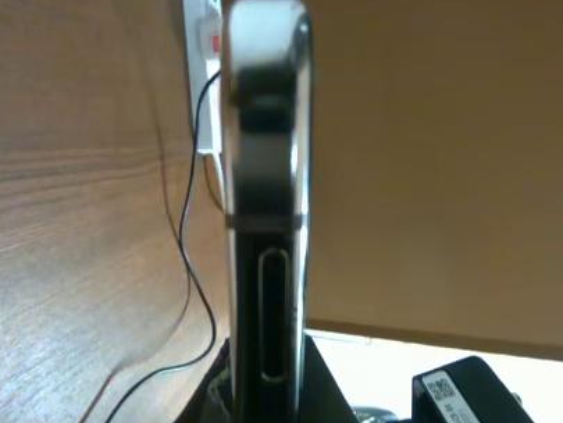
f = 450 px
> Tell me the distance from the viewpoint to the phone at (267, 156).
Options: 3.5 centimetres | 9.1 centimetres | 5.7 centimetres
5.7 centimetres
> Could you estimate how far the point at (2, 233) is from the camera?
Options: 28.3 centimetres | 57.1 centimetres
28.3 centimetres
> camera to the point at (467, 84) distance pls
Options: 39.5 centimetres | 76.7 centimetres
76.7 centimetres
